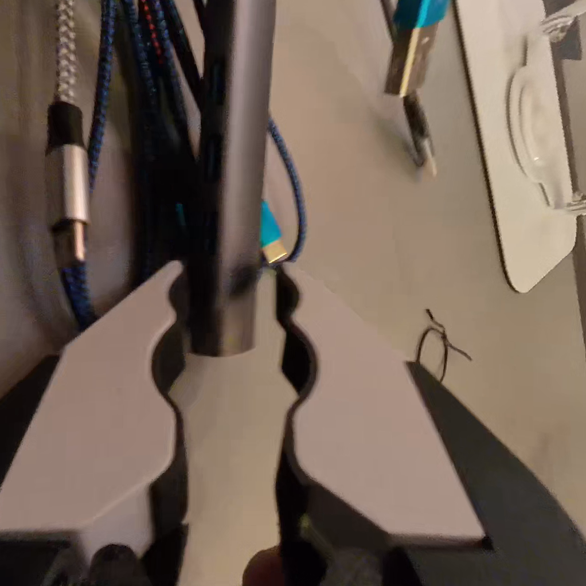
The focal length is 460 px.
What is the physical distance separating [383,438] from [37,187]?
0.108 m

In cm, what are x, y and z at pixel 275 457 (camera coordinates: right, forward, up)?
(-0.8, 17.7, -6.4)

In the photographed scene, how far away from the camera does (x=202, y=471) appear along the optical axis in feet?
0.498

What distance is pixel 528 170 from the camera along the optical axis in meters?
0.372

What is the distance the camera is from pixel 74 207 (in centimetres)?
8.5

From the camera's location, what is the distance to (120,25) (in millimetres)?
142

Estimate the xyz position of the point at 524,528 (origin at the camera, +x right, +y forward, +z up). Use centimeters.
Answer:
(3.1, 6.8, -3.3)

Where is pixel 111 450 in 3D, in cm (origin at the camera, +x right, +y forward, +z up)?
(-3.0, 7.0, -2.5)

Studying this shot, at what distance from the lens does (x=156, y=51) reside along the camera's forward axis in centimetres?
13.4

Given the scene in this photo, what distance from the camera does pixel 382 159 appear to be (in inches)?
9.65

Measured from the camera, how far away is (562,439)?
16.41 inches

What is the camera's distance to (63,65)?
0.304 feet

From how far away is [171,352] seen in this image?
0.327ft
